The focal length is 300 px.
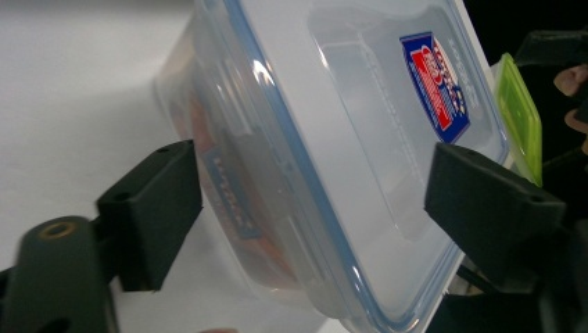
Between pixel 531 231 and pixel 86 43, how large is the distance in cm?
15.1

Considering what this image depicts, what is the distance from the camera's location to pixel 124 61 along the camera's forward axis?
0.12 meters

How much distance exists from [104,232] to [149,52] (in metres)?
0.08

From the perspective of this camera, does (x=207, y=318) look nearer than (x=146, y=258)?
No

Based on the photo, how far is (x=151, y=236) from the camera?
0.07 metres

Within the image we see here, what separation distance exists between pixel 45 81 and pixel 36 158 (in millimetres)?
27

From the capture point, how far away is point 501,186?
0.254 feet

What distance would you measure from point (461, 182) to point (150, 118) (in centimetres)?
11.3

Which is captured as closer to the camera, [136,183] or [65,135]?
[136,183]

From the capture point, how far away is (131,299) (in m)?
0.10

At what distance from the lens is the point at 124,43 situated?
118mm

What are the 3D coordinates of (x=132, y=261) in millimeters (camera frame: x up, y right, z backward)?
(-23, -39, -73)

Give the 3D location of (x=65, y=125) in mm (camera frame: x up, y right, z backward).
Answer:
(14, -76, -99)

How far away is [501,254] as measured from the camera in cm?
7.8

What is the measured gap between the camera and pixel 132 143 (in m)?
0.11

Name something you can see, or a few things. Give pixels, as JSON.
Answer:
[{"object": "box", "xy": [347, 139]}]

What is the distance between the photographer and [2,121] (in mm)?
89
